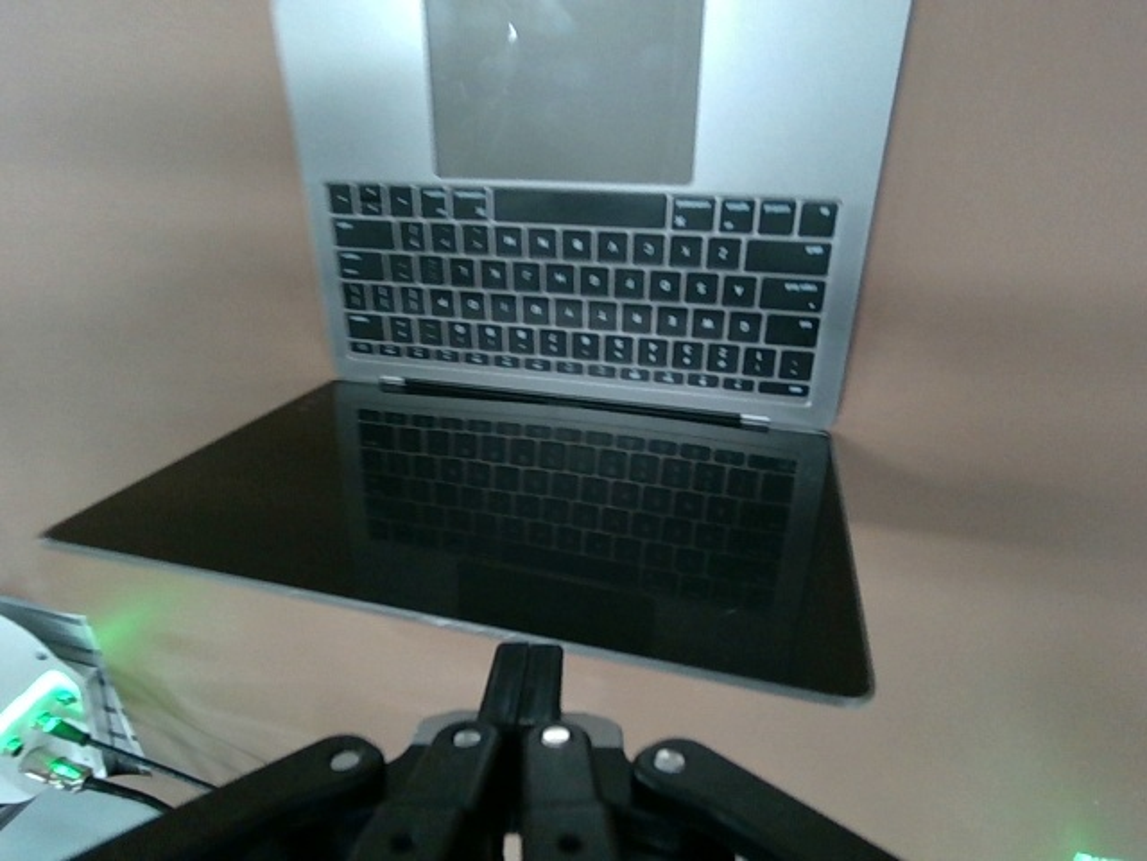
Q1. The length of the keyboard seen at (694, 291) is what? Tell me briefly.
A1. Roughly 0.272m at its longest.

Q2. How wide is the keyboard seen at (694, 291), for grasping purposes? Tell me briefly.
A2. About 0.101m across.

